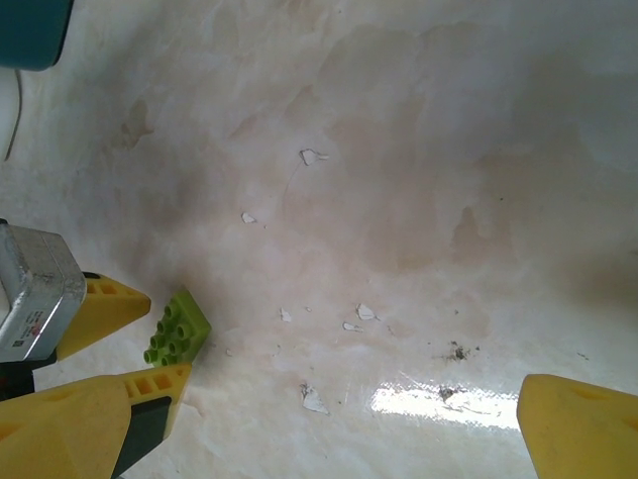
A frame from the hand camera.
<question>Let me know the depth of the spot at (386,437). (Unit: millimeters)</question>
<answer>It's 165 millimeters away.</answer>
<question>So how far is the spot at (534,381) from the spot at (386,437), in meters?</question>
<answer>approx 0.096 meters</answer>
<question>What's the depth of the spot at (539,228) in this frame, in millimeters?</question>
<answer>123 millimeters or so.</answer>
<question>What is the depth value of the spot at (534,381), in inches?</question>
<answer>About 3.4 inches from the camera.</answer>
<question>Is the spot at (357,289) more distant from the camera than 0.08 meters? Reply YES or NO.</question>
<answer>YES</answer>
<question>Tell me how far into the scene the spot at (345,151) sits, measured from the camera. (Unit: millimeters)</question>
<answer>It's 166 millimeters away.</answer>
